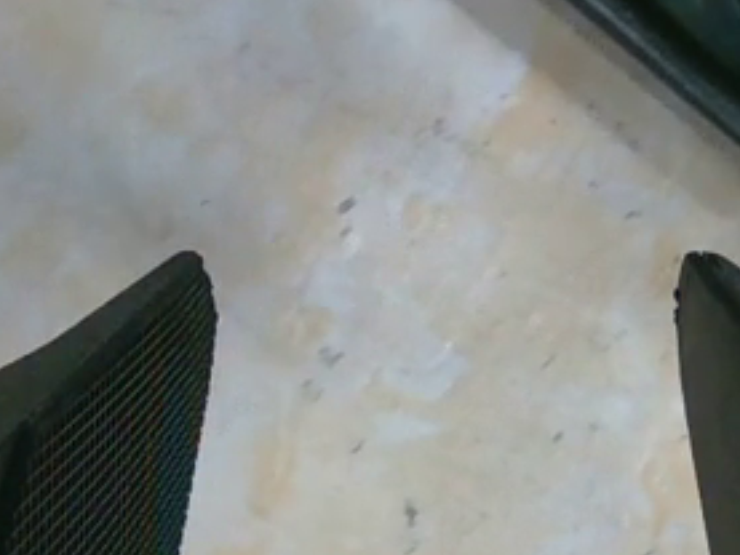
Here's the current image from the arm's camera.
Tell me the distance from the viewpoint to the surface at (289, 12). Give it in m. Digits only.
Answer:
0.193
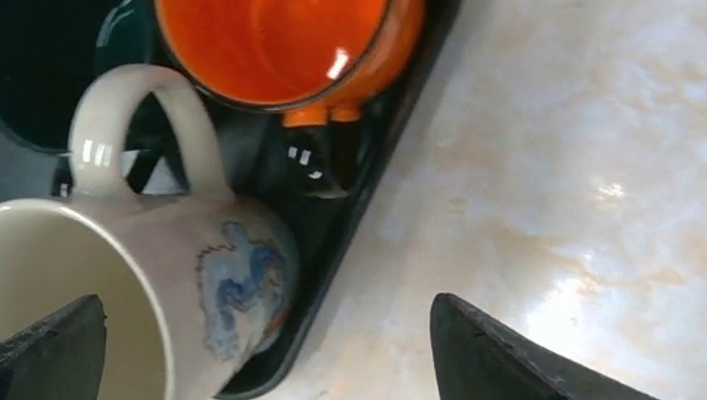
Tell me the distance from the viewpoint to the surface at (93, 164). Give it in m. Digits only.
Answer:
0.185
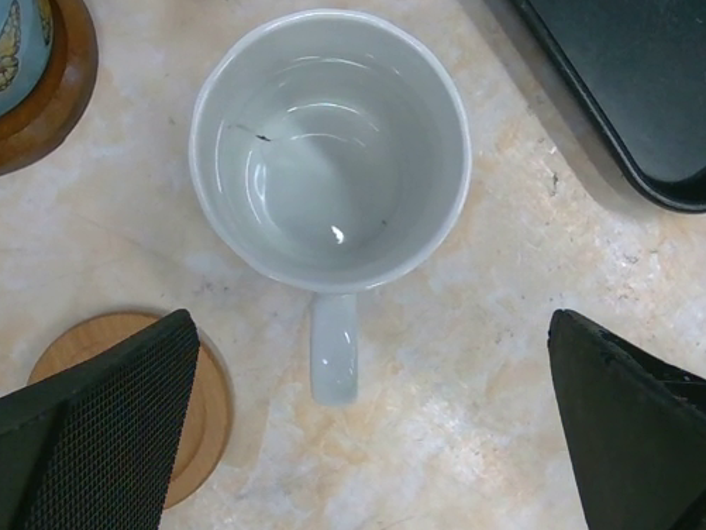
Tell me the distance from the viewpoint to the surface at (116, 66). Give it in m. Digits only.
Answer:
0.279
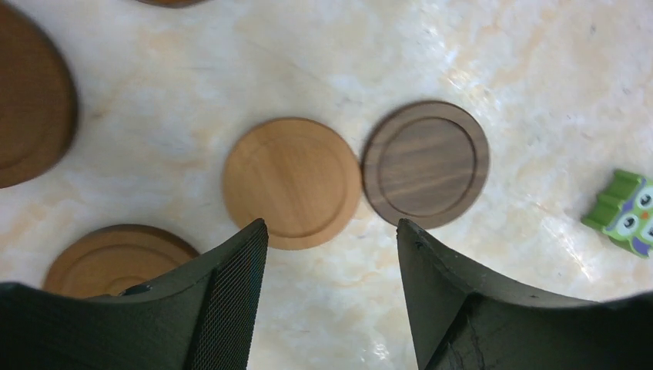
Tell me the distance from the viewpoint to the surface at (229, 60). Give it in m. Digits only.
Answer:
0.197
